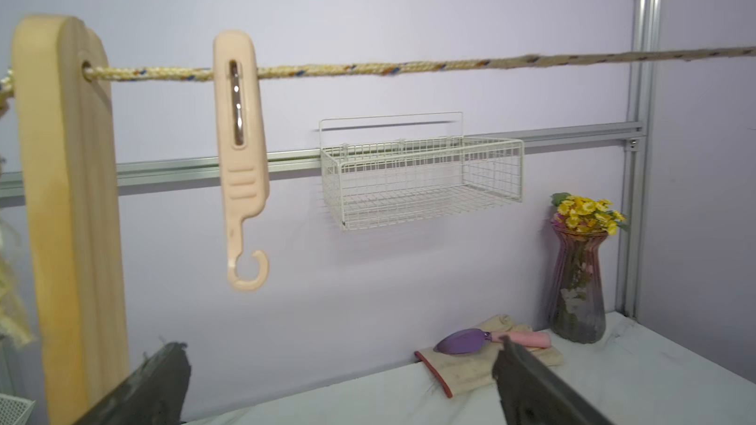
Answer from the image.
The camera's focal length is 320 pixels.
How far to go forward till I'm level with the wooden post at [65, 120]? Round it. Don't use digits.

Three centimetres

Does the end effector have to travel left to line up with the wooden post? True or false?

True

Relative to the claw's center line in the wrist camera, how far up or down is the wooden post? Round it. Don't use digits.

Six centimetres up

